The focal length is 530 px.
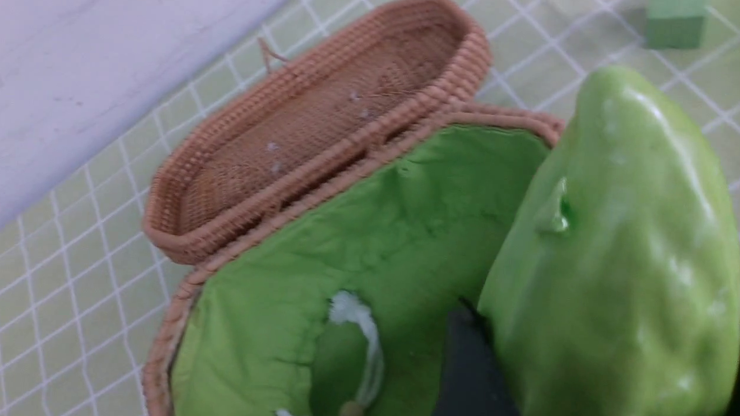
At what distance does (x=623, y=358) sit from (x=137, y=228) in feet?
1.544

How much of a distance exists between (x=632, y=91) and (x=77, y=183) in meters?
0.560

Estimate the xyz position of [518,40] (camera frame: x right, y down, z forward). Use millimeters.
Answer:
(117, -132, 420)

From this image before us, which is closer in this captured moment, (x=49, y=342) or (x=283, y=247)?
(x=283, y=247)

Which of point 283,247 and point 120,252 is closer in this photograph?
point 283,247

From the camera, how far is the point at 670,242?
0.075 meters

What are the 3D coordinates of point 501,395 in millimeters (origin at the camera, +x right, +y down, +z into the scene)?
(20, 28, 79)

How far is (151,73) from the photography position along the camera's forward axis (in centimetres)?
52.3

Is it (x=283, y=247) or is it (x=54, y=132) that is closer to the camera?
(x=283, y=247)

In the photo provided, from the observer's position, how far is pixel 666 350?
3.05 inches

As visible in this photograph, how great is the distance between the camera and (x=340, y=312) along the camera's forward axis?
0.332 meters

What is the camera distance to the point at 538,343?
3.41 inches

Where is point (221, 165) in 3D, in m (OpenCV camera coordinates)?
(-0.111, -0.032, 0.401)

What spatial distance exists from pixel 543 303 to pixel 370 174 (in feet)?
0.671

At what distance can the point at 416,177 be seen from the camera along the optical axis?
28.6 centimetres

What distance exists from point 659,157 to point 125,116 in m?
0.554

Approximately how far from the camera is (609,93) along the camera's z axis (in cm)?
8.0

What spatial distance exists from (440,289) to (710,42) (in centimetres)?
24.4

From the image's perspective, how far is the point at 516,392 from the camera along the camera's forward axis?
9.0 centimetres

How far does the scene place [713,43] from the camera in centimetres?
34.8

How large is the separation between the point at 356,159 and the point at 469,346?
22.5 cm
